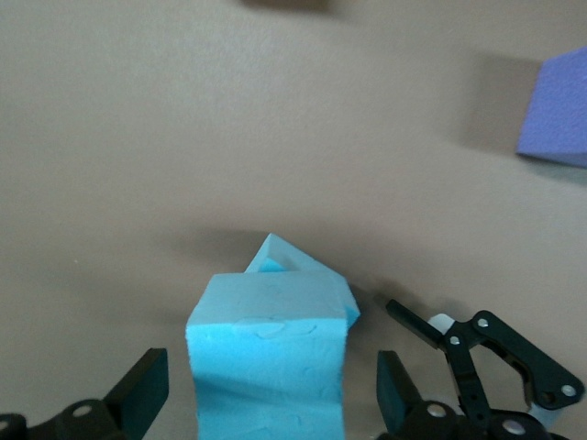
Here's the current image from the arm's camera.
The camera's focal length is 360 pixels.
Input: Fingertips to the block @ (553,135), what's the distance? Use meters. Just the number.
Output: 0.207
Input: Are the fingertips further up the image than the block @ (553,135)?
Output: no
